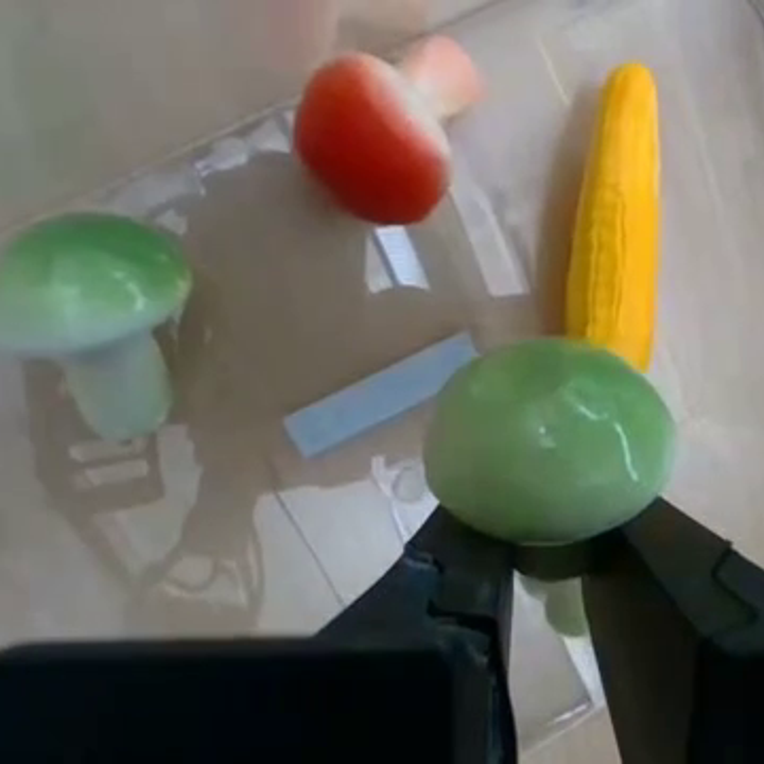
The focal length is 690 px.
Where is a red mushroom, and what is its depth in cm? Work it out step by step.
Pixel: (370, 139)
Edge pixels: (306, 92), (448, 144)
Apparent span = √((448 − 306)² + (144 − 92)²) = 151 px
Real span ≈ 2.2 cm
Depth = focal length × real span ÷ apparent span = 690 × 2.2 ÷ 151 = 10.1 cm
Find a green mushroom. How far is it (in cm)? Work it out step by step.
Pixel: (92, 279)
Edge pixels: (15, 240), (163, 357)
Apparent span = √((163 − 15)² + (357 − 240)²) = 189 px
Real span ≈ 2.6 cm
Depth = focal length × real span ÷ apparent span = 690 × 2.6 ÷ 189 = 9.5 cm
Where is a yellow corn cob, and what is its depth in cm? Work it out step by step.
Pixel: (614, 253)
Edge pixels: (579, 214), (659, 218)
Apparent span = √((659 − 579)² + (218 − 214)²) = 80 px
Real span ≈ 1.5 cm
Depth = focal length × real span ÷ apparent span = 690 × 1.5 ÷ 80 = 12.9 cm
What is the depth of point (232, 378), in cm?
12.8
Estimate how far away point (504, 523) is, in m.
0.08
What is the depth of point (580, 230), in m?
0.13
